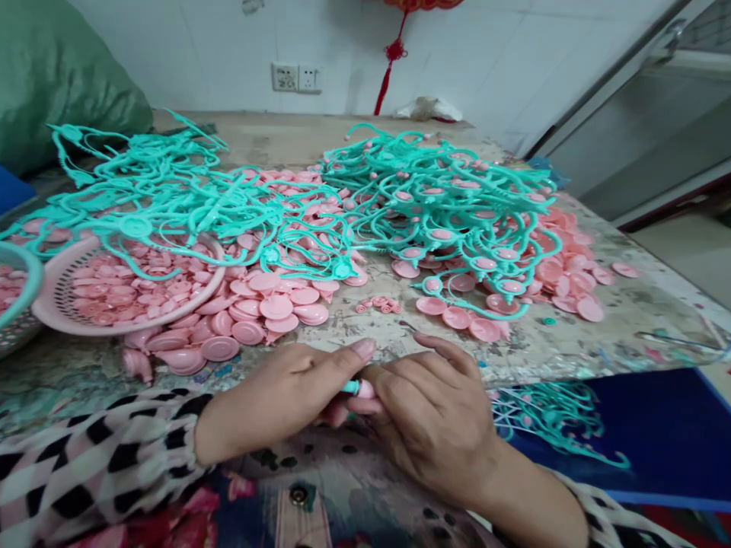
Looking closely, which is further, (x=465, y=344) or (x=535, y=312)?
(x=535, y=312)

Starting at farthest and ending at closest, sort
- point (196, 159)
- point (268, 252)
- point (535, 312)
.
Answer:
point (196, 159) > point (535, 312) > point (268, 252)

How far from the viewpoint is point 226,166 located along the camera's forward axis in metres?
0.572

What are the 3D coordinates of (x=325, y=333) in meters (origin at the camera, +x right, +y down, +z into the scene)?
(-0.062, 0.117, 0.352)

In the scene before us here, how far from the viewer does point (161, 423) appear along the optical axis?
0.392ft

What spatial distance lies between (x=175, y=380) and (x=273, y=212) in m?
0.347

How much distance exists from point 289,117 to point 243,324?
106.0 centimetres

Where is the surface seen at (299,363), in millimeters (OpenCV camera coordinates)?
(-43, 77, 150)

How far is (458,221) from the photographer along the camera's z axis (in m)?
0.426

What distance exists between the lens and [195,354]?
0.275m

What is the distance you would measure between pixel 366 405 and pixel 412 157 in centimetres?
57.4

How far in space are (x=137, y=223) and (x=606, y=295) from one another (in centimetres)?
77.1

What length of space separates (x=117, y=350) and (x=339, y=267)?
0.356 meters

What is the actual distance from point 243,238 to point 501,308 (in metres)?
0.456

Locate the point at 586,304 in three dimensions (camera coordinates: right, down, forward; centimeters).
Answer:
(36.5, 6.8, 49.2)

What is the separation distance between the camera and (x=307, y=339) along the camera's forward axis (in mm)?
338

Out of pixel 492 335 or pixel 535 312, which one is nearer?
pixel 492 335

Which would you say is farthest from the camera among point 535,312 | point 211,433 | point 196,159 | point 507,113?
point 507,113

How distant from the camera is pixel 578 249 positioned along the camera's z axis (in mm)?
546

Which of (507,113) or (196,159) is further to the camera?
(507,113)

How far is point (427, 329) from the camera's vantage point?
0.396m

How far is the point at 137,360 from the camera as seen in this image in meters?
0.246

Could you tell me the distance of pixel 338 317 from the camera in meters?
0.372
